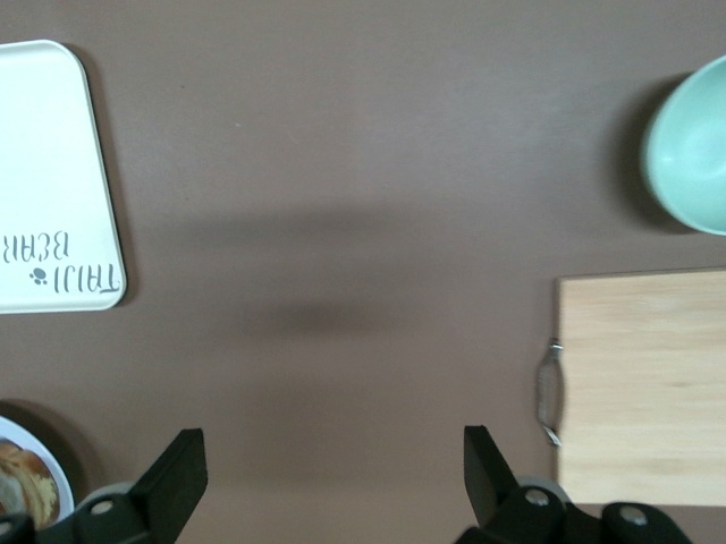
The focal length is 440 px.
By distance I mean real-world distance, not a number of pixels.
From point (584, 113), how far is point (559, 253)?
0.122 m

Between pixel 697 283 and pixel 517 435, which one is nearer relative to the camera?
pixel 697 283

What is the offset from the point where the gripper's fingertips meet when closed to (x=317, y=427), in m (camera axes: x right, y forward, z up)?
(-0.042, 0.312, -0.108)

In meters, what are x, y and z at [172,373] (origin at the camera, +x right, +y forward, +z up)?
(-0.213, 0.484, -0.111)

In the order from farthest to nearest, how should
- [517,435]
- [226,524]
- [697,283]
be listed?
[226,524] → [517,435] → [697,283]

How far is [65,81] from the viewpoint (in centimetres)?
42.1

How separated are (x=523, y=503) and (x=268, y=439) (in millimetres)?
432

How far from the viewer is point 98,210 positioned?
17.58 inches

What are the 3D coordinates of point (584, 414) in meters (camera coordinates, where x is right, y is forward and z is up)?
(0.214, 0.424, -0.137)

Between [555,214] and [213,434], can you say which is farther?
[213,434]

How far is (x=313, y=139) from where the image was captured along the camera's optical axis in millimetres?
407

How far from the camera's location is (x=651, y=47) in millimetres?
355

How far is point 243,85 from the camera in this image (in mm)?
404

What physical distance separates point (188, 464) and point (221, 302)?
0.337 m

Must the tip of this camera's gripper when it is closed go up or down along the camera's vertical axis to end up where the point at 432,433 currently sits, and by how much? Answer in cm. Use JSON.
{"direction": "down", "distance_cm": 10.8}

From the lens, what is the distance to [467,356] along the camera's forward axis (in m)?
0.435

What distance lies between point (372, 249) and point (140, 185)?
0.799ft

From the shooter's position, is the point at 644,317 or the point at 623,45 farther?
the point at 644,317

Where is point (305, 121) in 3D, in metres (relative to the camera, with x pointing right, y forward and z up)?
(-0.055, 0.404, 0.140)

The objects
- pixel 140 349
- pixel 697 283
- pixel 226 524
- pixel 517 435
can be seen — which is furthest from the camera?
pixel 226 524

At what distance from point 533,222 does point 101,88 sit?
1.414 feet

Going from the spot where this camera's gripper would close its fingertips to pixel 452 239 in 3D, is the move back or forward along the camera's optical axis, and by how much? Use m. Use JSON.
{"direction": "forward", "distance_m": 0.248}

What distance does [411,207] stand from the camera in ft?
1.346

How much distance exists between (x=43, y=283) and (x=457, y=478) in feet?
1.628

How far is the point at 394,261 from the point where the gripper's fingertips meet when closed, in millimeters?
272

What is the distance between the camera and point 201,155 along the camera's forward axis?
42.4 cm

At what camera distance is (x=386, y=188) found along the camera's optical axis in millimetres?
409
